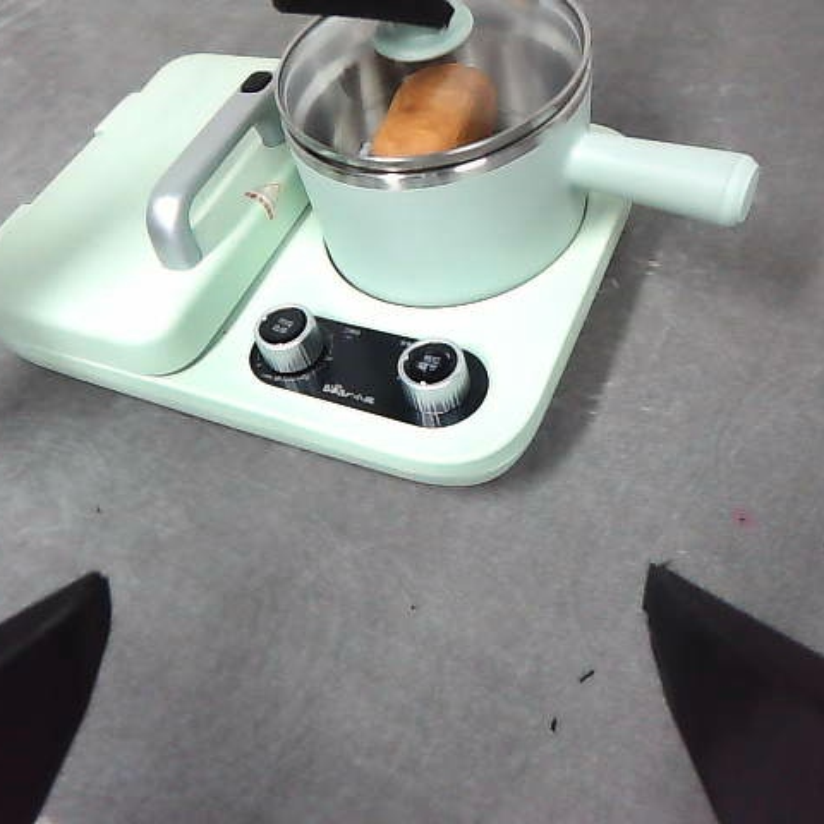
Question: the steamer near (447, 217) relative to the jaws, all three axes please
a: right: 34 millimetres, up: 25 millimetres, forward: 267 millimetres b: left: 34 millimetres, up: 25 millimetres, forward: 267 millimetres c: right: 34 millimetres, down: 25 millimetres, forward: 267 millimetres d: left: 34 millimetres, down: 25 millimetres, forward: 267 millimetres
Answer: a

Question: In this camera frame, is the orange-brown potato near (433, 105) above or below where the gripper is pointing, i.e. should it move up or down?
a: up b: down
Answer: a

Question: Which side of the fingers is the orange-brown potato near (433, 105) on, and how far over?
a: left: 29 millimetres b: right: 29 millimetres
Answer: b

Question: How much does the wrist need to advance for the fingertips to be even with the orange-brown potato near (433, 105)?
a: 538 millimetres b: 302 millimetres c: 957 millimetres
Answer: b

